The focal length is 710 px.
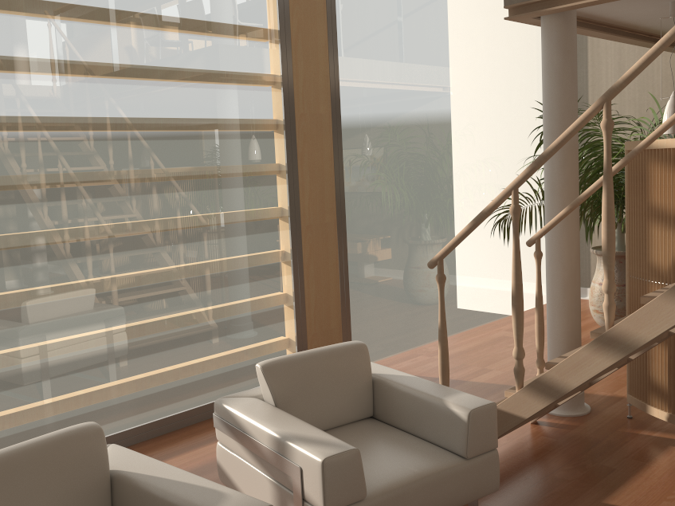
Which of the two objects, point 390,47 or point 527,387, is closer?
point 527,387

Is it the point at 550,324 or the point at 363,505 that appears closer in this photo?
the point at 363,505

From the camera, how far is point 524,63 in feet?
23.2

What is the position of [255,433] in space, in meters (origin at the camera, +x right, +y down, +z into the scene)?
(-0.33, 0.73, 2.88)

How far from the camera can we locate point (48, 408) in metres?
3.84

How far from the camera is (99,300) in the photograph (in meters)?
4.01

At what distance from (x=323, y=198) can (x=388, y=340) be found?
1390 mm

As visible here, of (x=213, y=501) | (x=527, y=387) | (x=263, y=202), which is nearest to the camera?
(x=213, y=501)

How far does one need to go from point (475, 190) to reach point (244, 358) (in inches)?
116

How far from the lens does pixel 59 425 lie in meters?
3.89

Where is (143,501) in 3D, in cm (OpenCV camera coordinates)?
(-64, 81, 233)

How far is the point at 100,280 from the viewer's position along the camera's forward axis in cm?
401

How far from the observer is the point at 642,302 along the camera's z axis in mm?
2803

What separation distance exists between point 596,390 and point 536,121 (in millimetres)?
3426

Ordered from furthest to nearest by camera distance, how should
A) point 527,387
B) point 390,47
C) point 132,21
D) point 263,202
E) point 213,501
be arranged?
point 390,47 → point 263,202 → point 132,21 → point 527,387 → point 213,501

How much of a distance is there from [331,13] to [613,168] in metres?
2.45

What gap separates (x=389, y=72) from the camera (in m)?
5.65

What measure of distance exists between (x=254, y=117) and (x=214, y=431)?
2040 millimetres

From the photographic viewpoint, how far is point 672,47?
5712 mm

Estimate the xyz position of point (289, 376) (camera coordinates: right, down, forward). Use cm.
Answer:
(-21, 55, 315)

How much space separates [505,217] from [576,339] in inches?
94.7

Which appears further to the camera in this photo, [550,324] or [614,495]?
[550,324]

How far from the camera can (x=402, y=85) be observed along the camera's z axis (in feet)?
18.9
